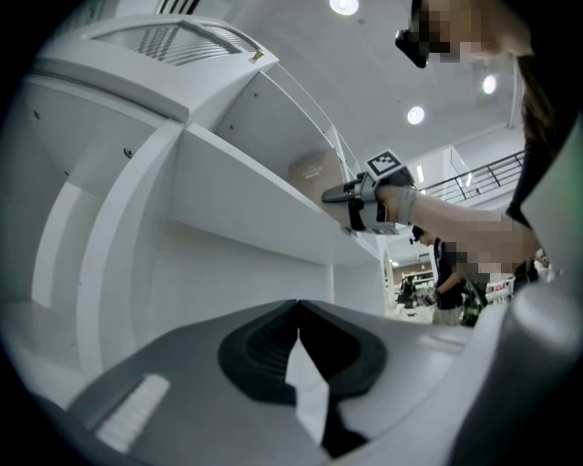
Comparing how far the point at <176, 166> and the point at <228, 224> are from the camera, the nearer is the point at <176, 166>.
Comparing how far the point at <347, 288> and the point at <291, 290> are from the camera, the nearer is the point at <291, 290>.
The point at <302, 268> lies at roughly 0.536 m from the camera.
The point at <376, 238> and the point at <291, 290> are 0.452 m apart.
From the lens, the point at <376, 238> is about 0.584 m away.
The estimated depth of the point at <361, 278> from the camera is 0.586 m.
